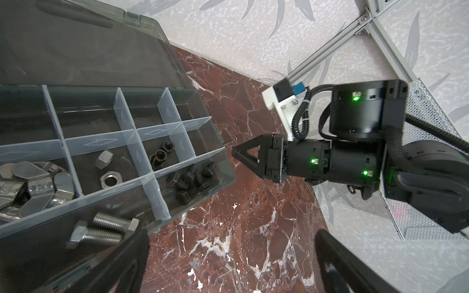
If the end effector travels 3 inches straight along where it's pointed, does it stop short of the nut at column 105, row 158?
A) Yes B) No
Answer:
A)
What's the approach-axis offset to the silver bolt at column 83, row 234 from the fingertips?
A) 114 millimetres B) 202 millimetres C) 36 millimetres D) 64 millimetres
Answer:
D)
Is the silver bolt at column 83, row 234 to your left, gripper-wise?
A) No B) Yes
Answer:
B)
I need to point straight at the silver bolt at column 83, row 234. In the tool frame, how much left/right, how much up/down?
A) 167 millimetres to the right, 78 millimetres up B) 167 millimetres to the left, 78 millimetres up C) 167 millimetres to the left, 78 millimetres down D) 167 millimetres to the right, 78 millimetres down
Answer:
C)
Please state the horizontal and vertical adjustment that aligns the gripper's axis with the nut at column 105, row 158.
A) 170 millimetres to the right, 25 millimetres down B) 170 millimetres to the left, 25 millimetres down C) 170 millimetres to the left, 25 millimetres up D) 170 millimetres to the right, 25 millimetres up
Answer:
B)
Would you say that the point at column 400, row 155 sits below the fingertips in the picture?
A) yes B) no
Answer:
B)
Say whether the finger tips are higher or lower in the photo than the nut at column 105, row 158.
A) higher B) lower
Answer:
B)
